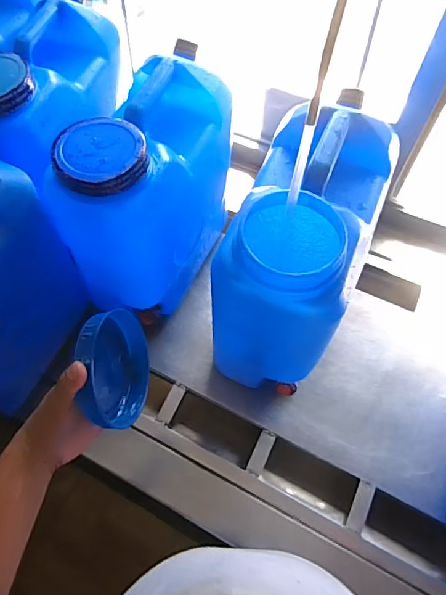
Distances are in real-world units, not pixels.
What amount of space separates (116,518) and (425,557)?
2.981 feet

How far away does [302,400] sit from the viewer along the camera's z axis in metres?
0.88

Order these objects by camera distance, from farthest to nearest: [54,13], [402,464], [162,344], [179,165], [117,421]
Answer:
[162,344] → [402,464] → [54,13] → [179,165] → [117,421]

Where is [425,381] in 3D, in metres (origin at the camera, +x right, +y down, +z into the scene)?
(0.370, 0.149, 0.902)

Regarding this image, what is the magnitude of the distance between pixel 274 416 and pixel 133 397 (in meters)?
0.38

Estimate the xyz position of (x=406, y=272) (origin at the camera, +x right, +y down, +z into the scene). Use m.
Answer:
(0.368, -0.057, 0.974)

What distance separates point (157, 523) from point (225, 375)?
77.3cm

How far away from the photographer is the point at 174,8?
1.77m

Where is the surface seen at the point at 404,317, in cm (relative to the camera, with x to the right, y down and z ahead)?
(35.9, 3.5, 96.9)

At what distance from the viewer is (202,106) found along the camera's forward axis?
0.69 meters

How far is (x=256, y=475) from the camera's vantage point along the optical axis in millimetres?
834

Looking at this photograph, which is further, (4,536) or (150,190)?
(150,190)

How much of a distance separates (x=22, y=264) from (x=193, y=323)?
35.9 cm

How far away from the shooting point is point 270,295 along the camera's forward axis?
0.55m

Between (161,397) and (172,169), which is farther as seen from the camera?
(161,397)

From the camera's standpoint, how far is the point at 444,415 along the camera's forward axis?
0.85 meters

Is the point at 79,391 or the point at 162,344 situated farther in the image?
the point at 162,344

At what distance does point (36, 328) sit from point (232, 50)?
1.48 m

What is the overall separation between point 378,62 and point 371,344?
0.99m

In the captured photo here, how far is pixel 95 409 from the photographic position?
45.8cm

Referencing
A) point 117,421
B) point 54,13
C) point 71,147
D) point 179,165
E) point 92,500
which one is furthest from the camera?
point 92,500

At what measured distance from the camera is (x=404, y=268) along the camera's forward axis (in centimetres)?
97.9

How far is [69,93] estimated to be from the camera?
28.22 inches
